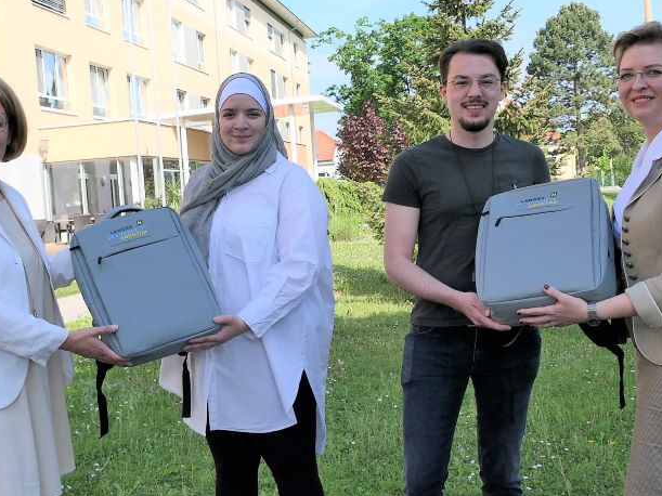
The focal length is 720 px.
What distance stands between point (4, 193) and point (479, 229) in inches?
66.6

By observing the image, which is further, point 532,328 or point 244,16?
point 244,16

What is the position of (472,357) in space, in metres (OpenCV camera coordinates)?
(0.52, 0.40, 2.67)

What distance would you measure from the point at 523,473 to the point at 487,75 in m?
2.61

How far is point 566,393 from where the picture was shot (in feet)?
19.2

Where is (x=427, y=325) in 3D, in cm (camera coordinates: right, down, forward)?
(35, 29, 267)

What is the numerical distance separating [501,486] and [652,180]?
4.19ft

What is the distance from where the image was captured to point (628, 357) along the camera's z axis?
293 inches

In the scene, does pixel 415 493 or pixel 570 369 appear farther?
pixel 570 369

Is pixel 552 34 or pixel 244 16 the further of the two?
pixel 552 34

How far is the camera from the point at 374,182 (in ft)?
46.3

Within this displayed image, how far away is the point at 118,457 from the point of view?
15.2 feet

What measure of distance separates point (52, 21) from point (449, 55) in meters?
21.6

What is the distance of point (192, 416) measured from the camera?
2709mm

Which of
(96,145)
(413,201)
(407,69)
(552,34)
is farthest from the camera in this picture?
(552,34)

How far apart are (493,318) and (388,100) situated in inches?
320

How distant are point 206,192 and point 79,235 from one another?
1.63 feet

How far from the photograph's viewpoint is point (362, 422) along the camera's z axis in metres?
5.15

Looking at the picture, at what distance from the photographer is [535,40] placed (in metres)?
73.5

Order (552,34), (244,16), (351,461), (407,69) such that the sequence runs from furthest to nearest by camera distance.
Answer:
(552,34) → (244,16) → (407,69) → (351,461)

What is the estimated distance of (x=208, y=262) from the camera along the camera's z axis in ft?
8.76

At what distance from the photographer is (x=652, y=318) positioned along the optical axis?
2.13 meters

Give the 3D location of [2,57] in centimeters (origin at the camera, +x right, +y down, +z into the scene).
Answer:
(-908, -526, 1928)
